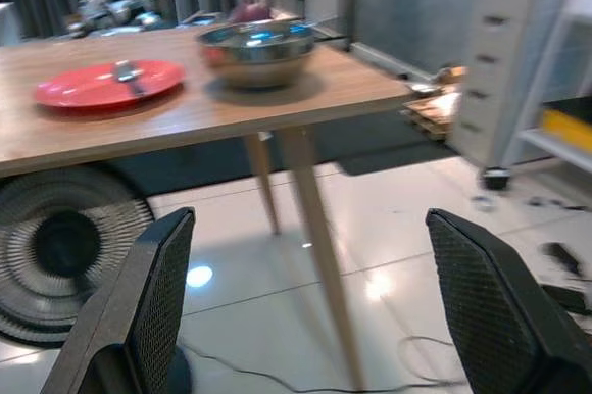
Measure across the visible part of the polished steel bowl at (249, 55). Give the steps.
Physical size ≈ 13.4 cm
Edge pixels: (205, 60), (311, 49)
Size in the image = √((311 − 205)² + (60 − 49)²) = 107 px
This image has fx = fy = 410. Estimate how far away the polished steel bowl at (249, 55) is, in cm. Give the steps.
Distance from the camera = focal length × physical size ÷ size in the image = 410 × 13.4 ÷ 107 = 51.3 cm
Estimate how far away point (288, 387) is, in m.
0.883
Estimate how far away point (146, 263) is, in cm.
8.0
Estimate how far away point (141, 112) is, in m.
0.497
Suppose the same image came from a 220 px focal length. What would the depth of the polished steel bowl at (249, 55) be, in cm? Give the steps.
Distance from the camera = focal length × physical size ÷ size in the image = 220 × 13.4 ÷ 107 = 27.6 cm
